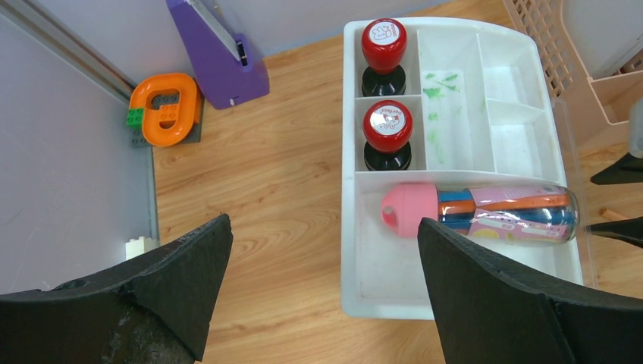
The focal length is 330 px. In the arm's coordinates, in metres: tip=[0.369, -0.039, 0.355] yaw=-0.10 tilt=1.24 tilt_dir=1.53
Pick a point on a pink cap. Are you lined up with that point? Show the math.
Pink cap: pixel (409, 204)
Where the gripper would land if lowered straight down: (344, 250)
Offset right in the image ≈ 0.048 m
Offset up in the image ≈ 0.035 m
Image right, in the arm's axes = (cos(yaw), sin(yaw)) = (cos(-0.10), sin(-0.10)) = (0.995, -0.100)
Image up, in the arm's axes = (-sin(yaw), cos(yaw)) = (0.100, 0.995)
Move = offset right × image right + offset up × image up = 0.048 × (0.995, -0.100) + 0.035 × (0.100, 0.995) = (0.051, 0.030) m
New position = tip + move = (0.369, -0.039) + (0.051, 0.030) = (0.420, -0.009) m
Length of the move = √(0.051² + 0.030²) = 0.059 m
Lined up (within 0.02 m)? 0.059 ≥ 0.02, so no
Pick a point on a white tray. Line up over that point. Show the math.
White tray: pixel (485, 143)
Where the gripper would land if lowered straight down: (344, 250)
Offset right in the image ≈ 0.115 m
Offset up in the image ≈ 0.090 m
Image right, in the arm's axes = (cos(yaw), sin(yaw)) = (cos(-0.10), sin(-0.10)) = (0.995, -0.100)
Image up, in the arm's axes = (-sin(yaw), cos(yaw)) = (0.100, 0.995)
Move = offset right × image right + offset up × image up = 0.115 × (0.995, -0.100) + 0.090 × (0.100, 0.995) = (0.123, 0.078) m
New position = tip + move = (0.369, -0.039) + (0.123, 0.078) = (0.492, 0.039) m
Length of the move = √(0.123² + 0.078²) = 0.146 m
Lined up before moving (within 0.02 m)? 0.146 ≥ 0.02, so no
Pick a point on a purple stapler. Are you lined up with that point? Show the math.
Purple stapler: pixel (228, 64)
Where the gripper would land if lowered straight down: (344, 250)
Offset right in the image ≈ -0.193 m
Offset up in the image ≈ 0.308 m
Image right, in the arm's axes = (cos(yaw), sin(yaw)) = (cos(-0.10), sin(-0.10)) = (0.995, -0.100)
Image up, in the arm's axes = (-sin(yaw), cos(yaw)) = (0.100, 0.995)
Move = offset right × image right + offset up × image up = -0.193 × (0.995, -0.100) + 0.308 × (0.100, 0.995) = (-0.161, 0.326) m
New position = tip + move = (0.369, -0.039) + (-0.161, 0.326) = (0.208, 0.287) m
Length of the move = √((-0.161)² + 0.326²) = 0.364 m
Lined up (within 0.02 m)? 0.364 ≥ 0.02, so no
